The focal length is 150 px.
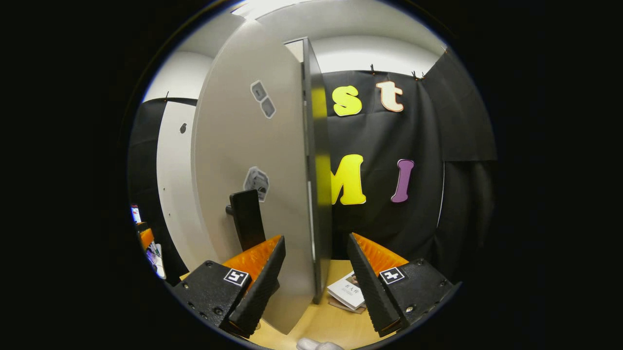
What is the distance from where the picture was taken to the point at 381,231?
84.9cm

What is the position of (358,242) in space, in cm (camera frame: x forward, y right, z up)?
(12.7, 4.5, -6.1)

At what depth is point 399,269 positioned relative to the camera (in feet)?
0.220

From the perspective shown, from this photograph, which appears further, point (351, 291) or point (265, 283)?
point (351, 291)

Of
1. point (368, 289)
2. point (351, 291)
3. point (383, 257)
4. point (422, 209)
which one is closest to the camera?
point (368, 289)

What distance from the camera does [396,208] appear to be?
2.626 feet

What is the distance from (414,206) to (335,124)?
776 mm

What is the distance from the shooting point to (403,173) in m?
0.750

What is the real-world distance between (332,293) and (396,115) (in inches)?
42.57

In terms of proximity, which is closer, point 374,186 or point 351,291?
point 351,291

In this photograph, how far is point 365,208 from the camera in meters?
0.852

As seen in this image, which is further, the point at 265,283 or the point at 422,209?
the point at 422,209

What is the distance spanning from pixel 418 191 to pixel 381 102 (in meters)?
0.680

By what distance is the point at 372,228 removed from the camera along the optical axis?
861 mm

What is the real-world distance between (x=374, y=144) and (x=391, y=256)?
0.806 m

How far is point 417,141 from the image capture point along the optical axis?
68.4cm

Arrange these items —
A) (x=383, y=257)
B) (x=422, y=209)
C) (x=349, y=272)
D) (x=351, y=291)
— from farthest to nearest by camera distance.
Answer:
(x=422, y=209)
(x=349, y=272)
(x=351, y=291)
(x=383, y=257)

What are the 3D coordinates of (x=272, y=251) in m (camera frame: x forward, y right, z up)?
(0.117, -0.035, -0.066)

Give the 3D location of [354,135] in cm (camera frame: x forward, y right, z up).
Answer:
(78.5, 24.9, 33.9)

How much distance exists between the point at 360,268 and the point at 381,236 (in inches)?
36.25

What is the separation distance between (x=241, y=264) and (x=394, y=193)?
893 mm

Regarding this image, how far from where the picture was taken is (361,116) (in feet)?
2.448

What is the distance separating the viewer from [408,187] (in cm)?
75.8
